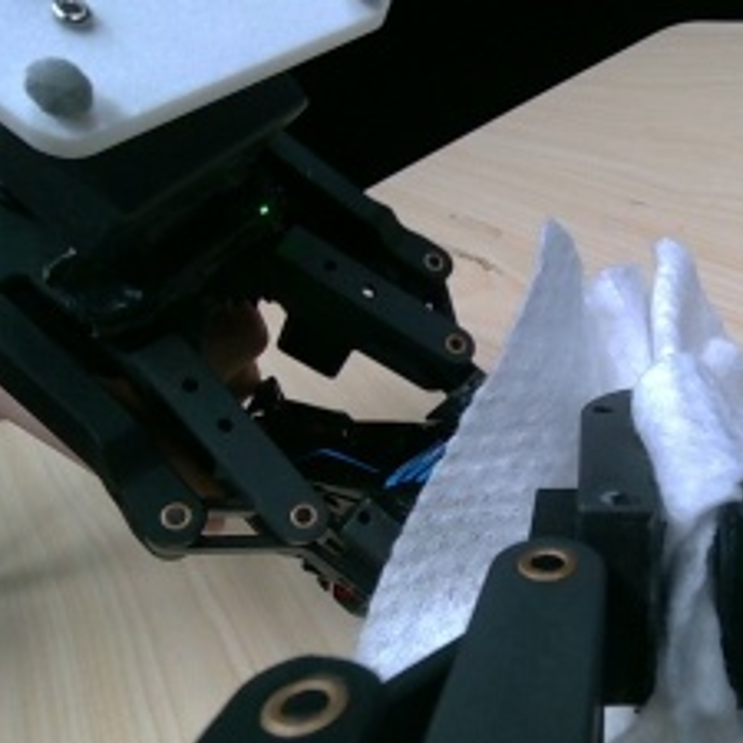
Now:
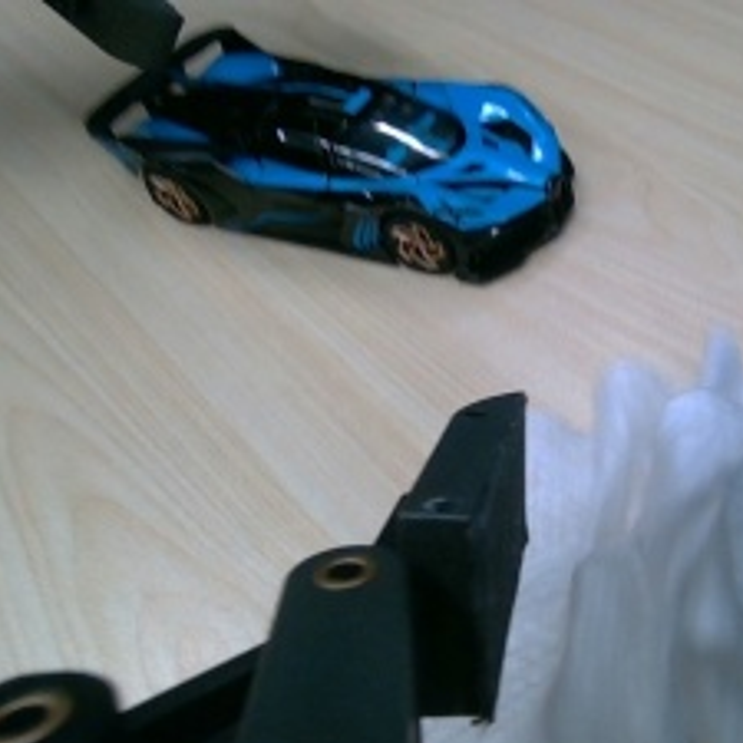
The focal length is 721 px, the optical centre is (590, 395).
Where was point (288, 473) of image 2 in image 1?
out of view
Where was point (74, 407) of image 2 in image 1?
out of view
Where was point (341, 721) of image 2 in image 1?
on the gripper
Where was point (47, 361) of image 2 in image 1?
out of view
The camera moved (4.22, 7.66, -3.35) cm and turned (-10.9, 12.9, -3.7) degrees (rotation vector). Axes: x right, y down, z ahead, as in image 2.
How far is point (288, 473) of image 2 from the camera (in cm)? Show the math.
In image 1: out of view, so can't triangulate
Estimated depth ≈ 17.5 cm
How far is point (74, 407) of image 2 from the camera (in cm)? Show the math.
In image 1: out of view, so can't triangulate
Estimated depth ≈ 19.2 cm
